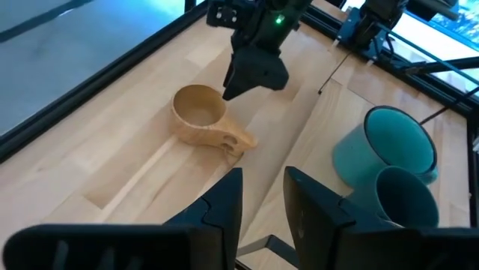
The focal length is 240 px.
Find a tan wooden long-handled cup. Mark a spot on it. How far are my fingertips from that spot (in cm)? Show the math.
Where the fingertips would meet: at (264, 180), depth ≈ 11.0 cm
Tan wooden long-handled cup: at (191, 108), depth ≈ 42.3 cm
Forward = object depth - fingertip depth = 42.3 - 11.0 = 31.3 cm
Right of the fingertips ≈ -9.7 cm
Down from the fingertips ≈ -7.0 cm
Total distance = √(forward² + right² + down²) = √(31.3² + (-9.7)² + (-7.0)²) = 33.5 cm
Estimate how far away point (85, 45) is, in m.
1.507
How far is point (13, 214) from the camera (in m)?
0.301
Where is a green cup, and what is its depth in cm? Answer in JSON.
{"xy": [394, 196], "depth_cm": 30.9}
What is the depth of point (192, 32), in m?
0.549
